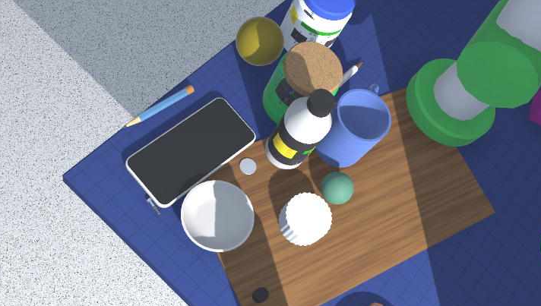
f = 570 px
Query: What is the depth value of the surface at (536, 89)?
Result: 26.8 inches.
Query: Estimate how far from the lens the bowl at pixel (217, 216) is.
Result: 27.6 inches.
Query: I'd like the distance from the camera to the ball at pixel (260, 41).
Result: 29.6 inches.
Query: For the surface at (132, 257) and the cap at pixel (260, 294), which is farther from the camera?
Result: The surface at (132, 257).
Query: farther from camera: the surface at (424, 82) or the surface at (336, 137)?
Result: The surface at (424, 82).
